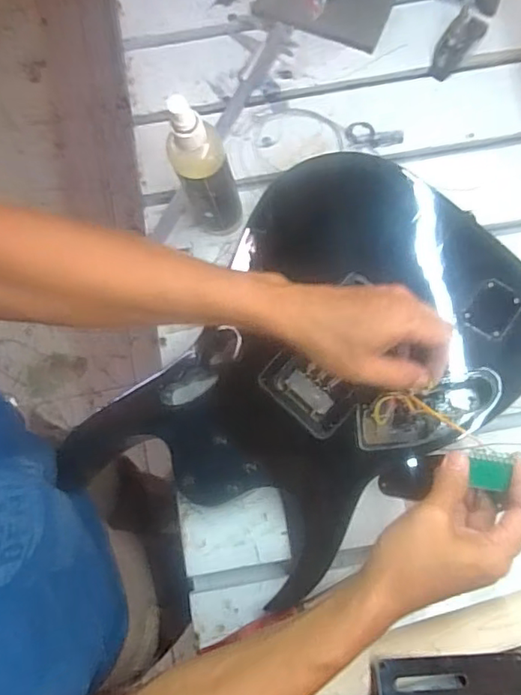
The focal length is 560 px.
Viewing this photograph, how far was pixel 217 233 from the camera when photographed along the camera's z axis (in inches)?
24.93

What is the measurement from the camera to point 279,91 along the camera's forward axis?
0.677 meters

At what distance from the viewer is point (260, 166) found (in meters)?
0.658

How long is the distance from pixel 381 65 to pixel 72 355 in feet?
3.576

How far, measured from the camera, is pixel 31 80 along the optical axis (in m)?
1.731

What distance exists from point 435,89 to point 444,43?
1.78 inches

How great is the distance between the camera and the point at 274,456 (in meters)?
0.717

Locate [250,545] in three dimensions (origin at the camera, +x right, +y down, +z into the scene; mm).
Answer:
(-6, 197, 539)

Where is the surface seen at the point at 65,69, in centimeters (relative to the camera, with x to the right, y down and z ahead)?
(-52.9, -76.5, 171.9)

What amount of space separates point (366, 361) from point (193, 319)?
13.1 cm

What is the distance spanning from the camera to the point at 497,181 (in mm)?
615

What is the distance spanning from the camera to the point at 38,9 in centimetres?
178.9

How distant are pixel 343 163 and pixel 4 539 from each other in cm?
43.2

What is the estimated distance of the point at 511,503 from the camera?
0.382m

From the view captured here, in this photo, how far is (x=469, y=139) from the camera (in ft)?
2.070

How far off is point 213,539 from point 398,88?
0.538 metres

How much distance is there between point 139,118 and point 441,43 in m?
0.349

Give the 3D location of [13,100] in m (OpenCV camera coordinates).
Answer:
(-0.671, -0.673, 1.718)
